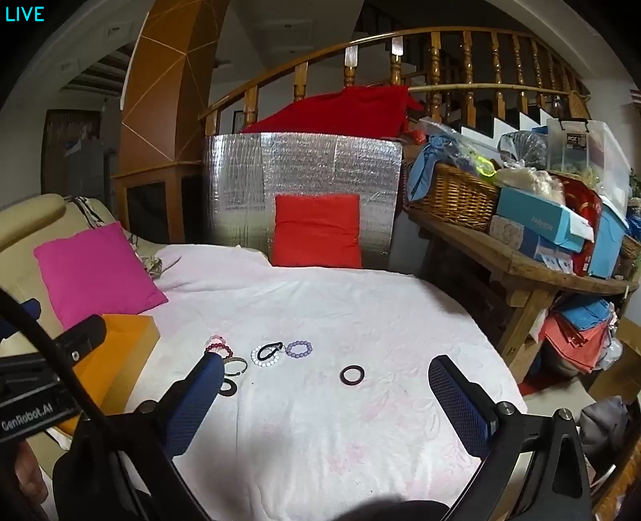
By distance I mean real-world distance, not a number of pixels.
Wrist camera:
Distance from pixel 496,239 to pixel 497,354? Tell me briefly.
From pixel 497,354 to pixel 496,239 it is 0.403m.
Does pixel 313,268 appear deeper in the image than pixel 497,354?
Yes.
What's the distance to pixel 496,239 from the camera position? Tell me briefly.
In camera coordinates, pixel 496,239 has a depth of 0.688m.
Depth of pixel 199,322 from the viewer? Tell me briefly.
Pixel 199,322 lies at roughly 0.584m from the camera.
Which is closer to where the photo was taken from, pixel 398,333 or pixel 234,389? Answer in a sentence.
Looking at pixel 398,333 and pixel 234,389, what sits nearer the lens is pixel 234,389.
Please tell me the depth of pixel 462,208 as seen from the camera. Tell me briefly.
From the viewpoint of this photo, pixel 462,208 is 0.750m away.
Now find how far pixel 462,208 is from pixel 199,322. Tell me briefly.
Taking depth into account, pixel 199,322 and pixel 462,208 are 0.920m apart.
